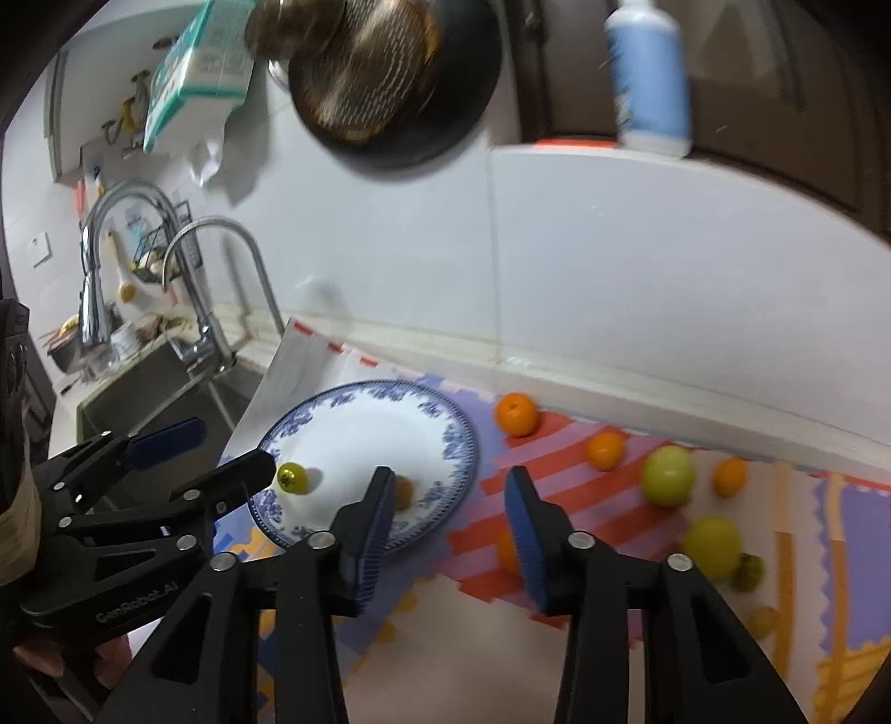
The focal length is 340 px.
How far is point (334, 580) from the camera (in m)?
0.069
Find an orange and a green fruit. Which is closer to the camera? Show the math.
Orange: pixel (518, 416), depth ≈ 30.1 cm
Green fruit: pixel (666, 476), depth ≈ 21.8 cm
Comparison: 21.8 < 30.1
Closer to the camera: green fruit
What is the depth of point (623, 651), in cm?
4.1
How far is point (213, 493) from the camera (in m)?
0.099
